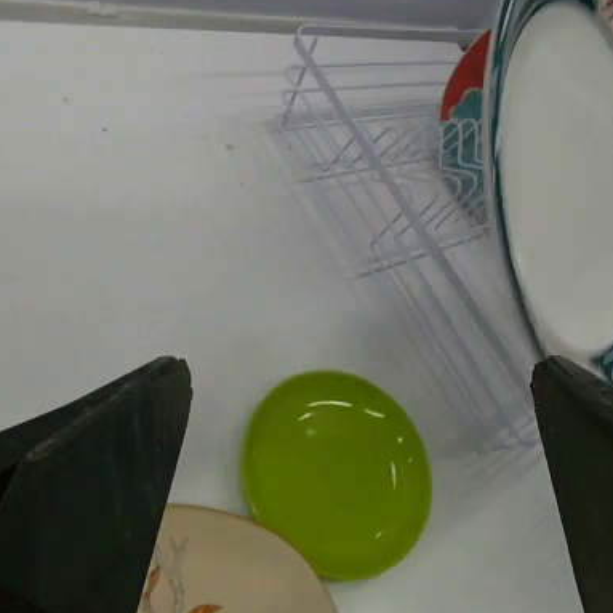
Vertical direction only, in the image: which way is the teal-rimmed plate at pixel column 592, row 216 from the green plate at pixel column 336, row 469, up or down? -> up
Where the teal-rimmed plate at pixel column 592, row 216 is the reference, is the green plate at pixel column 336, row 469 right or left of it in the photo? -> left
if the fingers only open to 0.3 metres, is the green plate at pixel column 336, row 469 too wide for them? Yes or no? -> no
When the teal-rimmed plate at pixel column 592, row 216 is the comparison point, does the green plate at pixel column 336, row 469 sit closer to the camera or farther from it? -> farther
